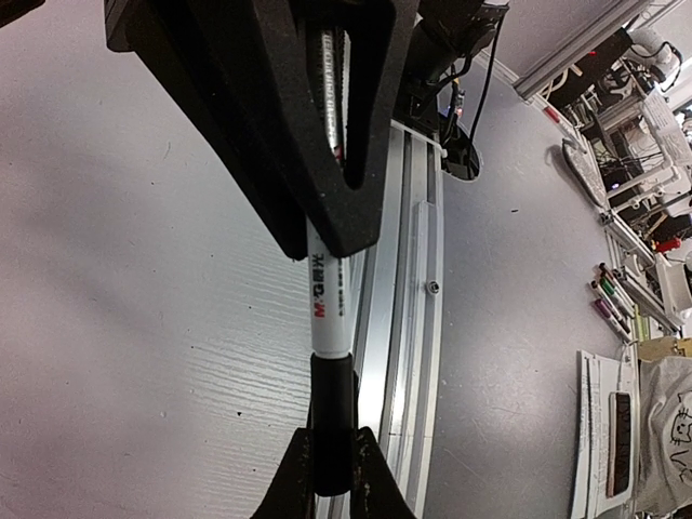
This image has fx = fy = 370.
### Between the surface at (119, 96) and the surface at (586, 343), which is nearer the lens?
(A) the surface at (586, 343)
(B) the surface at (119, 96)
(B) the surface at (119, 96)

### Between the surface at (220, 49) and the surface at (594, 356), which is nearer the lens?
(A) the surface at (220, 49)
(B) the surface at (594, 356)
(A) the surface at (220, 49)

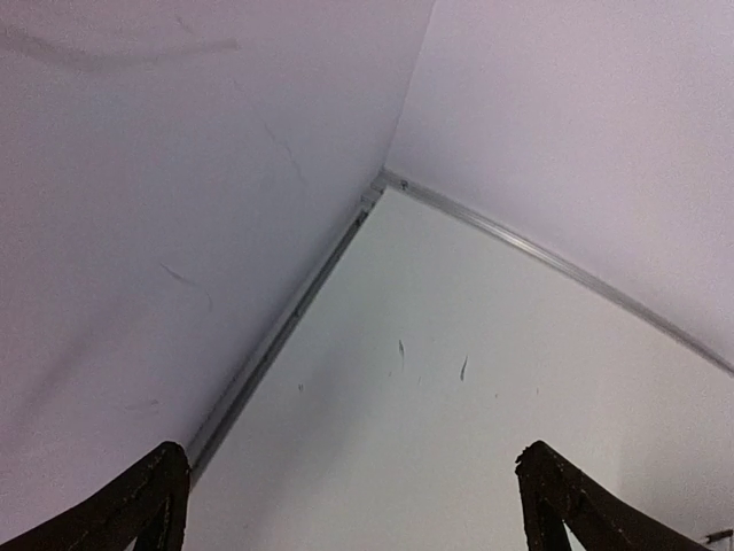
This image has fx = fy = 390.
### Between the surface at (393, 515) and the surface at (216, 156), which is nearer the lens?
(A) the surface at (216, 156)
(B) the surface at (393, 515)
(A) the surface at (216, 156)

### Between the surface at (538, 405) and the surface at (399, 479), which is nearer the lens?
(A) the surface at (538, 405)
(B) the surface at (399, 479)
(B) the surface at (399, 479)

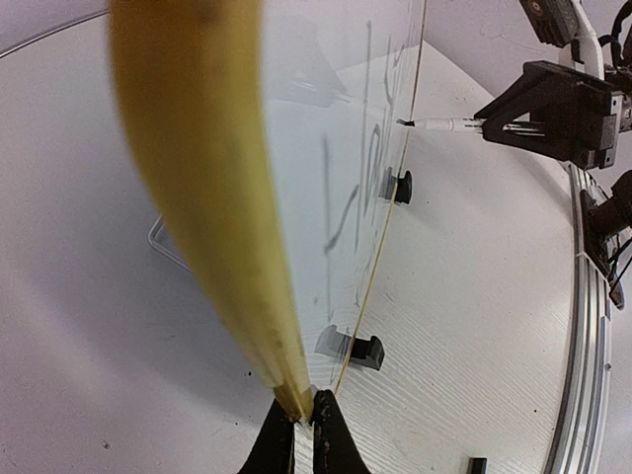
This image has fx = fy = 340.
### Between the surface at (171, 412) and the surface at (418, 462), which is nearer the lens?
(A) the surface at (418, 462)
(B) the surface at (171, 412)
(B) the surface at (171, 412)

### Between the surface at (496, 160) and the surface at (396, 278), which is nearer the lens?
(A) the surface at (496, 160)
(B) the surface at (396, 278)
(B) the surface at (396, 278)

